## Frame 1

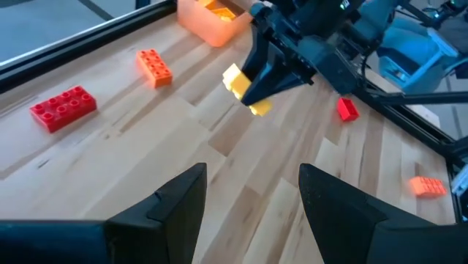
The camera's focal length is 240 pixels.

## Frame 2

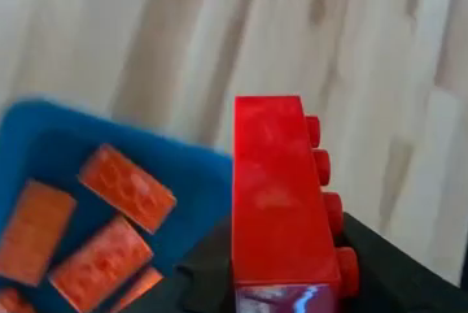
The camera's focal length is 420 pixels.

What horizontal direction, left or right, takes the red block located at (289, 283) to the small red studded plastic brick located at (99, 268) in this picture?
left

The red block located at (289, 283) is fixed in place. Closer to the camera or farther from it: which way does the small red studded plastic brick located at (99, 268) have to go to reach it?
closer

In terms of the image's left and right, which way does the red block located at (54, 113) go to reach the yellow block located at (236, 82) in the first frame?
right

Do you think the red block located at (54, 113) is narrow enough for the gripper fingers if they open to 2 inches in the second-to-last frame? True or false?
True.

